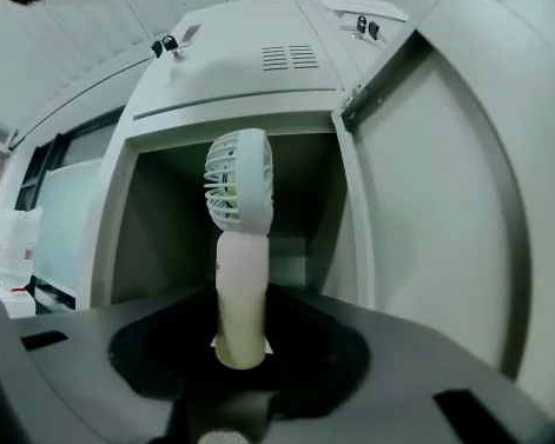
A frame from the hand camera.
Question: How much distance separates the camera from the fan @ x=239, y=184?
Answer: 0.081 m.

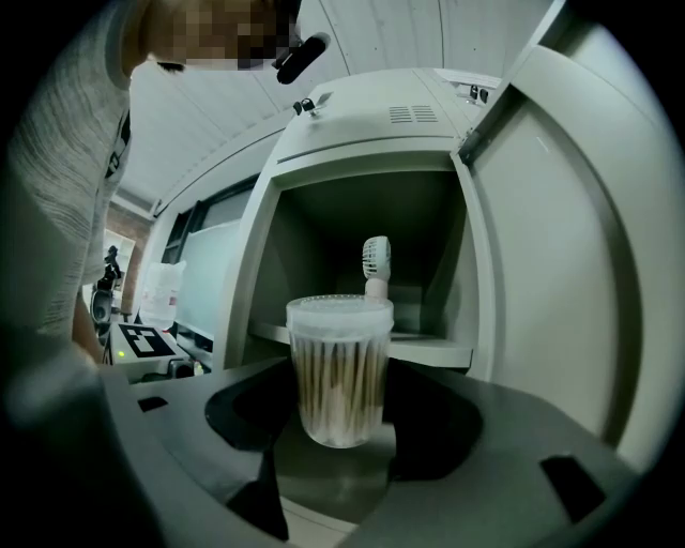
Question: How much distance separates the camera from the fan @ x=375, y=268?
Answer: 0.188 m.

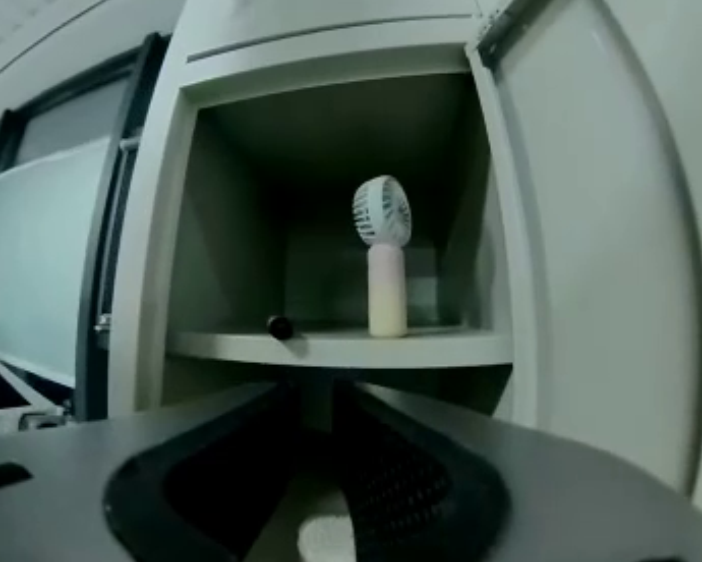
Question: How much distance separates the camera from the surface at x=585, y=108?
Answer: 0.121 m.

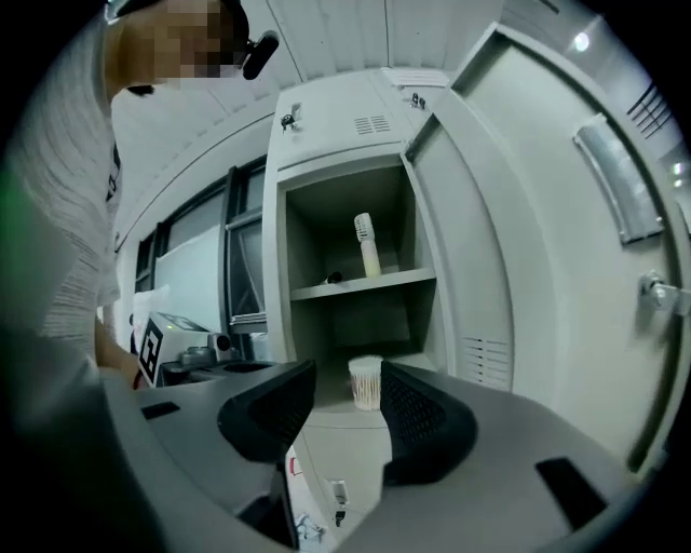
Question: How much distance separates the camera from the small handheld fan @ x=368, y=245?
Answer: 0.304 m.

